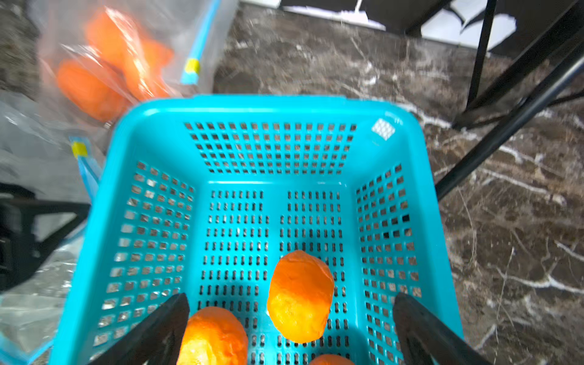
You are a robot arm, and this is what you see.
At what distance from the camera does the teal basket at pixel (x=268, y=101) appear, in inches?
about 7.1in
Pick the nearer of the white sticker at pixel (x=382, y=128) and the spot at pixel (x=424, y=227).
the spot at pixel (x=424, y=227)
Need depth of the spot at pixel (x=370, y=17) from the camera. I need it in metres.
about 0.373m
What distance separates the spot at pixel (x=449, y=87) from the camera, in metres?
about 0.323m
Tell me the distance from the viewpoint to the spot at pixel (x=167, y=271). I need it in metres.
about 0.218m
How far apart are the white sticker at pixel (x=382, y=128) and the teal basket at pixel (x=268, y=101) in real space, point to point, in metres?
about 0.106m
